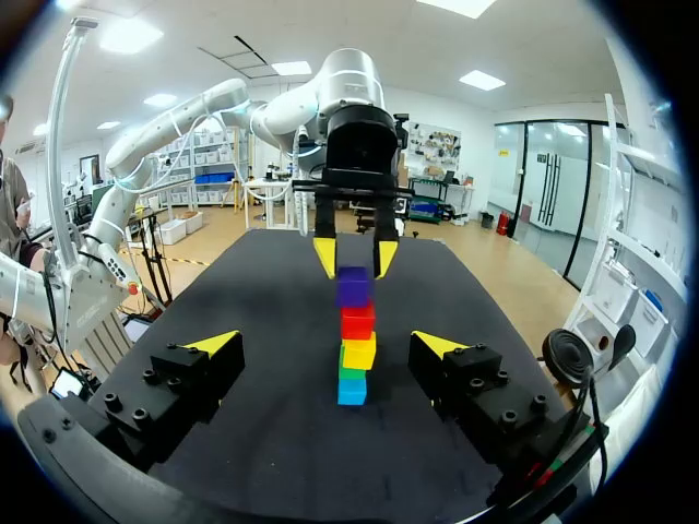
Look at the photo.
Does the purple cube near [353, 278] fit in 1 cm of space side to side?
Nope.

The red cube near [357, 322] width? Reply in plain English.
Approximately 3.2 cm.

